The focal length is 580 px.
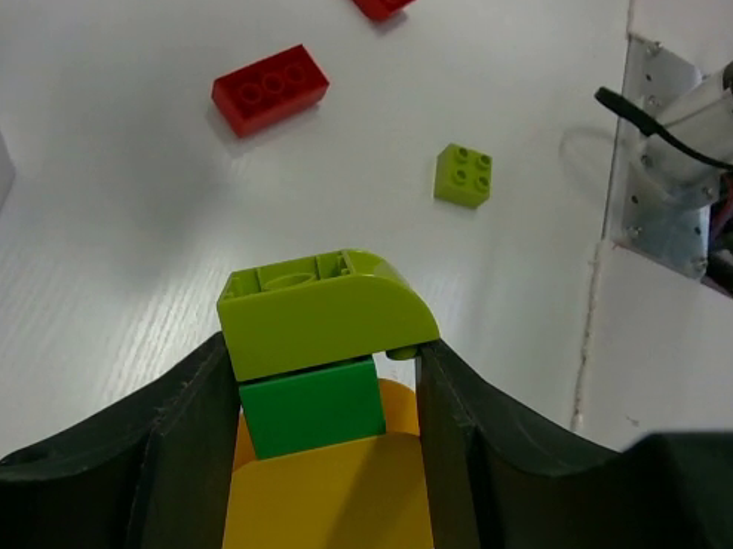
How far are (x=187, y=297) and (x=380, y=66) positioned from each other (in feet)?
0.69

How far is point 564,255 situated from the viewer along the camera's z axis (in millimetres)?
408

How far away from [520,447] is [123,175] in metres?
0.30

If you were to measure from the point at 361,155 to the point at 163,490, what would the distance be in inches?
12.25

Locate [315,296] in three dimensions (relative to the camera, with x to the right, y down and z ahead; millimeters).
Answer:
(-11, 5, 128)

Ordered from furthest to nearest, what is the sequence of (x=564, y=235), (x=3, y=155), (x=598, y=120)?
(x=598, y=120)
(x=564, y=235)
(x=3, y=155)

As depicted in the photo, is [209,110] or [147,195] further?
[209,110]

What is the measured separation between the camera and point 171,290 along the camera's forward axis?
310 mm

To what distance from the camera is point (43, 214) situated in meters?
0.30

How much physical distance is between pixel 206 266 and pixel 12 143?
121 mm

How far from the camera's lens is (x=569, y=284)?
1.321ft

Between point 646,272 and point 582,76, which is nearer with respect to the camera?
point 646,272

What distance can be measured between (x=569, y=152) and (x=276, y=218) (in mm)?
235

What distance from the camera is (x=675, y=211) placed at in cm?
44.9

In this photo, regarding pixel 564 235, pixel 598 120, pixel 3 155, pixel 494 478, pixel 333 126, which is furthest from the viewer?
pixel 598 120

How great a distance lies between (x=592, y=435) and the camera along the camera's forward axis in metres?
0.37

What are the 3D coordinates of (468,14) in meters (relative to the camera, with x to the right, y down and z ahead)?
(0.078, -0.200, 0.446)

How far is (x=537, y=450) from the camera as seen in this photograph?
7.6cm

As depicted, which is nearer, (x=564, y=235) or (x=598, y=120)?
(x=564, y=235)

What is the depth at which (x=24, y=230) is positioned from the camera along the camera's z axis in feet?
0.96

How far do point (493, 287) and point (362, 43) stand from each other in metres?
0.19

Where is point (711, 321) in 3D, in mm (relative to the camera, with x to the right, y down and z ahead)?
(255, 34, 431)

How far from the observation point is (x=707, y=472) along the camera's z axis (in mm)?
34
